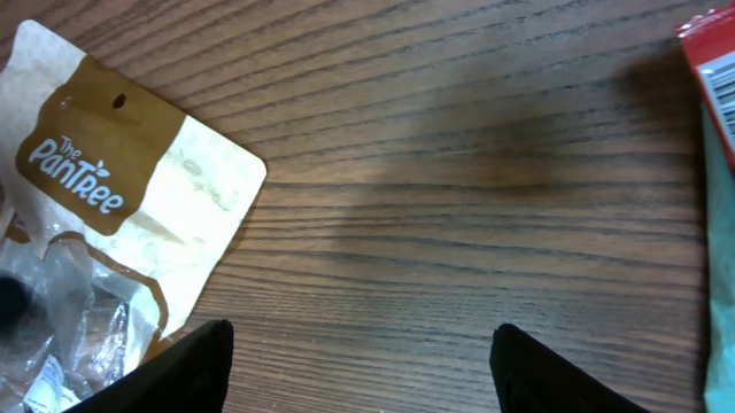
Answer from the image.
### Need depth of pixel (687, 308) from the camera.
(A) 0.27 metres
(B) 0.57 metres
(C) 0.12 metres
C

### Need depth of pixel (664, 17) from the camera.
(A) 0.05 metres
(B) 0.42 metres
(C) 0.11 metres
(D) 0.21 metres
C

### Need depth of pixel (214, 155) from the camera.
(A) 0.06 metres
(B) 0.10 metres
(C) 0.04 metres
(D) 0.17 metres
D

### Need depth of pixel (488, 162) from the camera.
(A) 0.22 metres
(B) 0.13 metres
B

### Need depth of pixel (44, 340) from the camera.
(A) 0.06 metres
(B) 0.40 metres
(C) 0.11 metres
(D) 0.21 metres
D

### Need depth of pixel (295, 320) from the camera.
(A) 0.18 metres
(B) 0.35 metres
A

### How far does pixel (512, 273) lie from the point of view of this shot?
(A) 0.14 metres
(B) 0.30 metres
A

